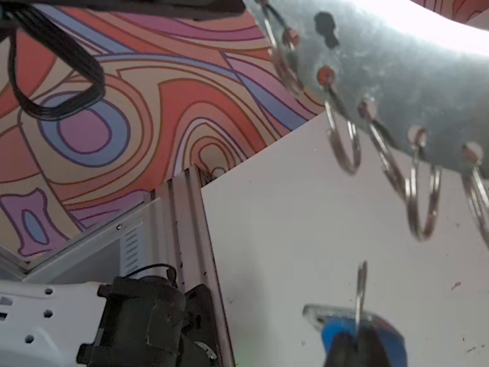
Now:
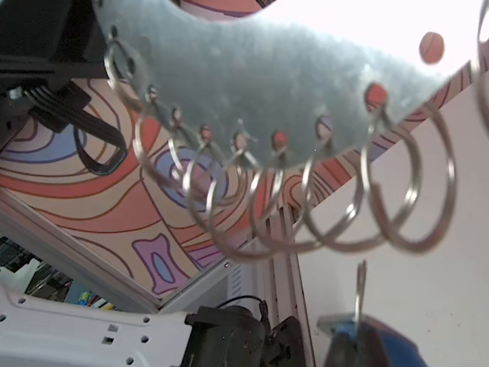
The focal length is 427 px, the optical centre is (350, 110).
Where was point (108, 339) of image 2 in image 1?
[0, 315]
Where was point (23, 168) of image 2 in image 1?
out of view
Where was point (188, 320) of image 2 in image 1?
[102, 292]
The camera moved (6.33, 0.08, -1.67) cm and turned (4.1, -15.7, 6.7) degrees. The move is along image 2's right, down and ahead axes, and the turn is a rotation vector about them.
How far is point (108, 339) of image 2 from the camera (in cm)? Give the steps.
Match in image 1: (0, 315)
Lens distortion: small, but non-square pixels can throw off triangulation
Estimated depth ≈ 37.4 cm
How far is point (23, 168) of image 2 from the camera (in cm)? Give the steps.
Match in image 1: out of view, so can't triangulate
Estimated depth ≈ 60.2 cm
